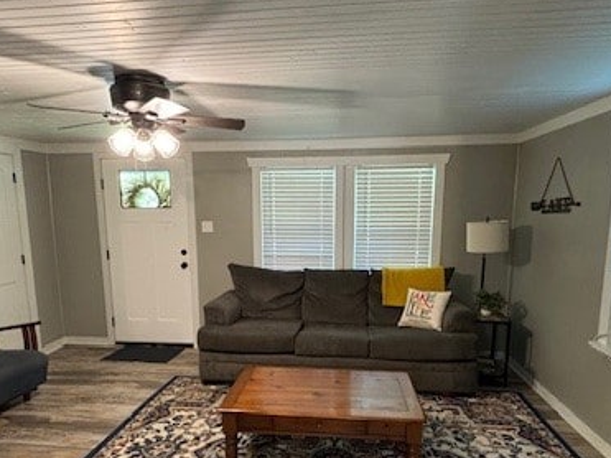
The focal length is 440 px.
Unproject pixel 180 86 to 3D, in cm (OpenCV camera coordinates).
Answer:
(-72, -80, 262)

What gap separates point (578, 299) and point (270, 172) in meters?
3.02

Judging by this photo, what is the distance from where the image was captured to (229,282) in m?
4.78

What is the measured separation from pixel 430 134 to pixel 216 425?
3.27 metres

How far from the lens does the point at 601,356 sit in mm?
2709

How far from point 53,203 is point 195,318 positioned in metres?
2.00

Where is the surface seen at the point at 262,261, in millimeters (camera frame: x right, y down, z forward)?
(-473, 375, 4755)

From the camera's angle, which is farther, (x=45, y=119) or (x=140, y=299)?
(x=140, y=299)

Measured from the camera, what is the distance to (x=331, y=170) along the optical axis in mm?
4603

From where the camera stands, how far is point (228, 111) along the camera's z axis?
3.27 metres

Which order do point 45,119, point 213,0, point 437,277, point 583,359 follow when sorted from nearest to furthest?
point 213,0, point 583,359, point 45,119, point 437,277

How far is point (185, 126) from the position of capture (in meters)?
2.76

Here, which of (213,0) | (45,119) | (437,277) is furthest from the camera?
(437,277)

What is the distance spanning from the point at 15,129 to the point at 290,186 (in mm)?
2521

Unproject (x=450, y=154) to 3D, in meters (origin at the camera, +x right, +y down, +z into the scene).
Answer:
(1.43, -0.71, 4.44)

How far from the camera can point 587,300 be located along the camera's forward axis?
294cm

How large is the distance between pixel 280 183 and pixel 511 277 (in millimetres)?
2514

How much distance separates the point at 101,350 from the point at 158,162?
2159 mm

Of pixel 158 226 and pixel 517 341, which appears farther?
pixel 158 226

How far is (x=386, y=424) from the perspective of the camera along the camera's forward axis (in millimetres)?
2238

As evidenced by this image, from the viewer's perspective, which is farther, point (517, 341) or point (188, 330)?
point (188, 330)

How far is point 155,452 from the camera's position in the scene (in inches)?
102

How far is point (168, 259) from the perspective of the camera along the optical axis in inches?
189
